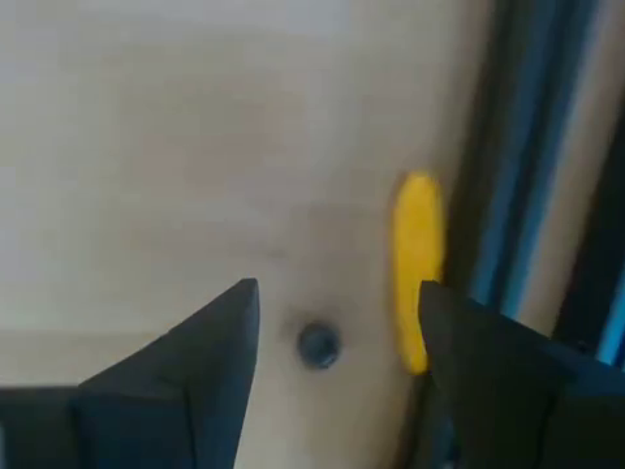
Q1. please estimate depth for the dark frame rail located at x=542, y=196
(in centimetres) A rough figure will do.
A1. 15 cm.

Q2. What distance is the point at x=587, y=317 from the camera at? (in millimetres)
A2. 166 mm.

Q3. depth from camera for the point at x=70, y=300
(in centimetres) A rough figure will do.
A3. 14 cm.

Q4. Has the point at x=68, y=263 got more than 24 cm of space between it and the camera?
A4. No.

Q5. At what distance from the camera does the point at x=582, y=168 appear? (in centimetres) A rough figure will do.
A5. 15 cm.

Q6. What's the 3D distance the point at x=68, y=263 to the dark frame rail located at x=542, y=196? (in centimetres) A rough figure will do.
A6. 16 cm.

